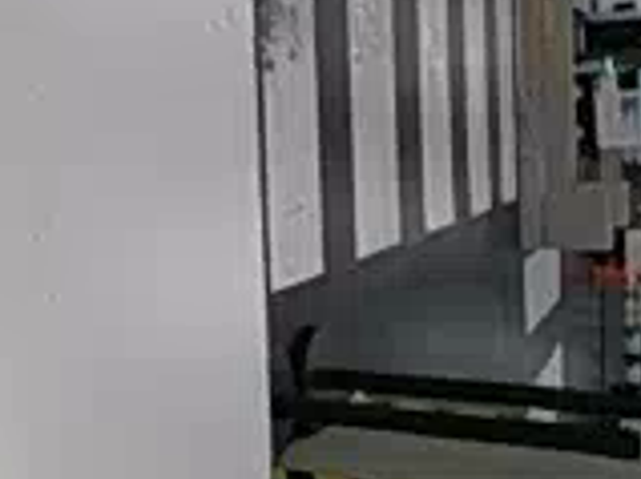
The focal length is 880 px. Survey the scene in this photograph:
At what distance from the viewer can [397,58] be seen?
3.66 meters

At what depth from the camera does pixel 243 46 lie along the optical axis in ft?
1.80

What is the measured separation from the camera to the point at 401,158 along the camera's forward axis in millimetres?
3712

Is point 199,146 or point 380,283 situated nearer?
point 199,146

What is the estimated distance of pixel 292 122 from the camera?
8.635 feet

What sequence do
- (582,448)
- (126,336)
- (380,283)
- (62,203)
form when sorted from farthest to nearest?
1. (380,283)
2. (582,448)
3. (126,336)
4. (62,203)

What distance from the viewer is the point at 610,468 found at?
2542mm

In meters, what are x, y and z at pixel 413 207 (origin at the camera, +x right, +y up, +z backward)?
(0.368, 0.141, -3.889)

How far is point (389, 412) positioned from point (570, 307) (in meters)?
7.26

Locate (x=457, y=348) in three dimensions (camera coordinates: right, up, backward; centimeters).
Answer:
(64.8, -53.9, -466.8)

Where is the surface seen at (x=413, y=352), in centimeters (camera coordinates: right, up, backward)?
(36.4, -47.3, -390.6)

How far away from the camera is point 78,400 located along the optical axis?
0.40m

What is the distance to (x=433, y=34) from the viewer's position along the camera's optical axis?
13.701 feet

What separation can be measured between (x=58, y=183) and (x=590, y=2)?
29.782ft

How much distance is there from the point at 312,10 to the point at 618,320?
453.87 inches

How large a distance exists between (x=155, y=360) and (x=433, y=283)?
12.417ft

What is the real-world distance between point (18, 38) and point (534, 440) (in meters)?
1.95

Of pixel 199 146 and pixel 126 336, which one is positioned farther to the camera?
pixel 199 146

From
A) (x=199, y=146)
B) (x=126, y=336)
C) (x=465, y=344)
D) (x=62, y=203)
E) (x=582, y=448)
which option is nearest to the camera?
(x=62, y=203)

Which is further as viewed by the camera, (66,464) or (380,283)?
(380,283)

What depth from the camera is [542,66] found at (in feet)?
22.55

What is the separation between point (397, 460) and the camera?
2.47m

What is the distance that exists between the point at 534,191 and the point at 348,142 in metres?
3.74
